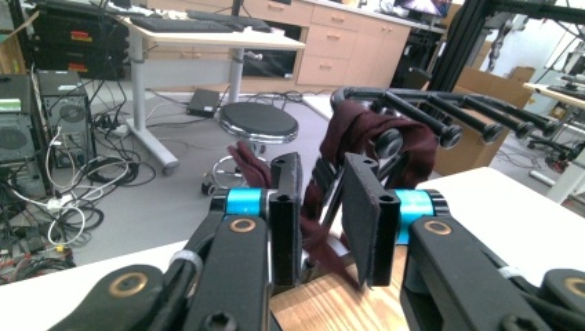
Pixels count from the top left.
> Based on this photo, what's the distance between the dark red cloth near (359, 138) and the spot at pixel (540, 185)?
Roughly 2.79 m.
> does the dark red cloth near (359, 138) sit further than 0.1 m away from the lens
yes
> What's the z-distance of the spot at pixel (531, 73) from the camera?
It's 4.64 m away.
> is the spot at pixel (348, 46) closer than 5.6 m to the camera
yes
